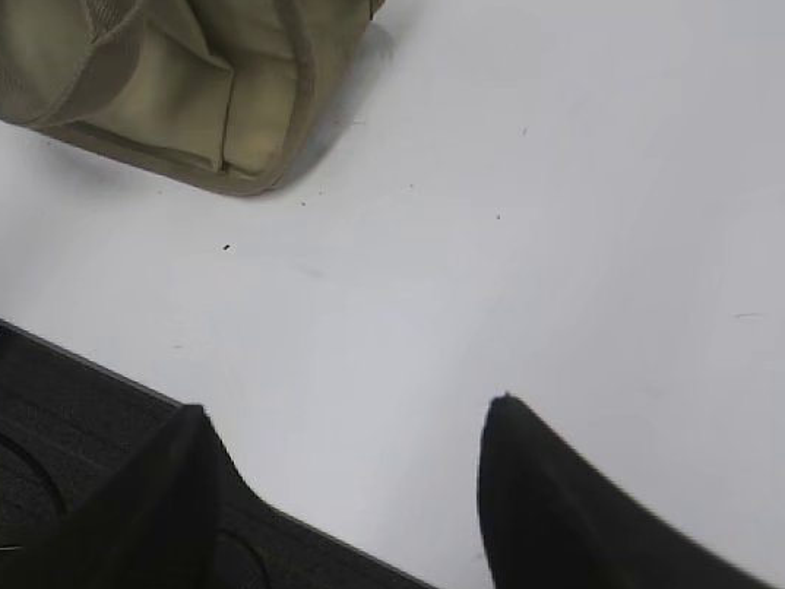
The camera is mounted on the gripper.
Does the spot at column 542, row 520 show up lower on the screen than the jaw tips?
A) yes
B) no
A
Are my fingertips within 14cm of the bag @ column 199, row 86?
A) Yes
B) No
B
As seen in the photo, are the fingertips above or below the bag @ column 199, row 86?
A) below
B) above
A
